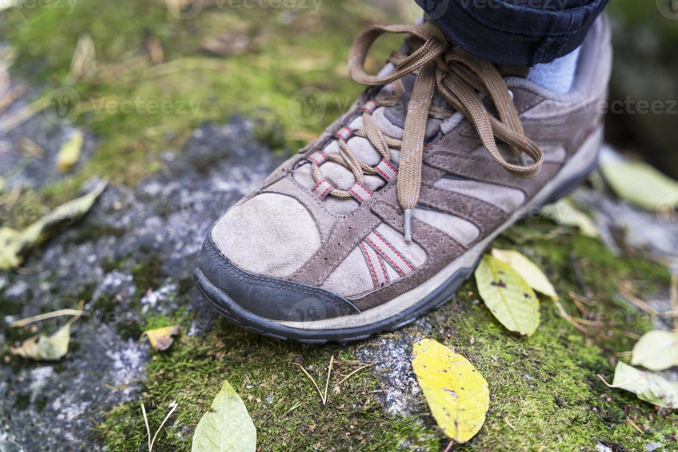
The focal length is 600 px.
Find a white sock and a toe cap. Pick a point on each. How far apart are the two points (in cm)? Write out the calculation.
White sock: at (556, 73), depth: about 33.6 cm
Toe cap: at (265, 292), depth: about 29.1 cm
Gap in the image plane: about 19.6 cm
Depth gap = 33.6 - 29.1 = 4.5 cm
Distance = sqrt(gap in the image plane^2 + depth gap^2) = sqrt(19.6^2 + 4.5^2) = 20.1 cm
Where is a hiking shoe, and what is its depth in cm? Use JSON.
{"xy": [401, 190], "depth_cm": 31.2}
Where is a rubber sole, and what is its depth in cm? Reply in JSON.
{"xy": [364, 329], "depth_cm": 30.6}
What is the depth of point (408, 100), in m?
0.329
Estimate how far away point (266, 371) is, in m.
0.304
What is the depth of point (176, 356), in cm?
31.9
